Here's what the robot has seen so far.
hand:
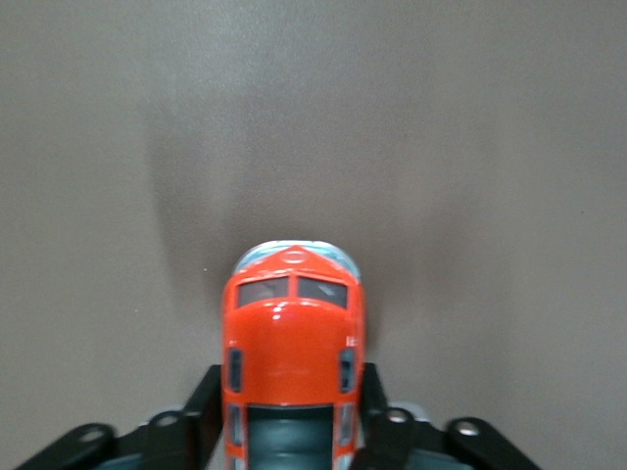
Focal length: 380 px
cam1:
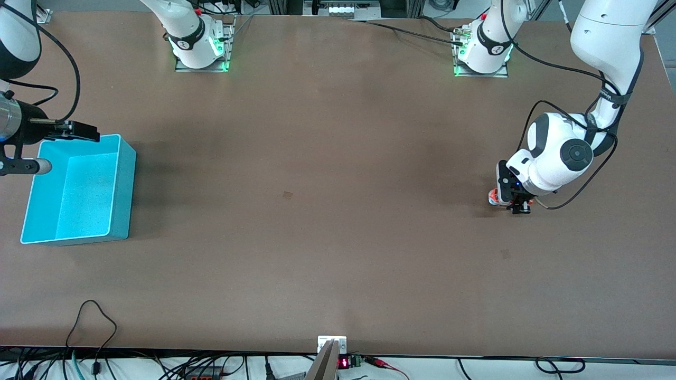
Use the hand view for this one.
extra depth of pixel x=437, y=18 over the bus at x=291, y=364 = 38 millimeters
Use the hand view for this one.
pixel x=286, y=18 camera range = 151 millimeters
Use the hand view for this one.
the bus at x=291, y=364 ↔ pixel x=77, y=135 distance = 129 millimeters
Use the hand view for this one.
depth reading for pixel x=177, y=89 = 154 millimeters
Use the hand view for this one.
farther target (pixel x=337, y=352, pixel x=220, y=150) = Pixel x=220, y=150
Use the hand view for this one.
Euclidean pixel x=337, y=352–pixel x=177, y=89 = 120 millimeters
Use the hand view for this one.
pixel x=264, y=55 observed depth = 152 millimeters
